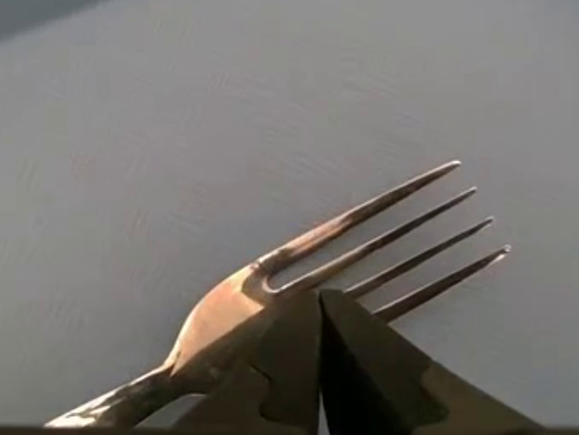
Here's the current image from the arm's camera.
How much distance separates the camera from the spot at pixel [121, 72]? Round it.
0.10 m
The spot at pixel [450, 327] from the spot at pixel [60, 264], distance? Round it.
0.07 m
What's the depth to the spot at pixel [549, 41]? Round it.
0.11 m
Tell me how far into the scene the spot at pixel [60, 264] sits, measured from the camera. Round it.
0.10 m
Taking depth into account, what's the distance between the spot at pixel [549, 41] and the spot at pixel [107, 355]? Round it.
0.10 m
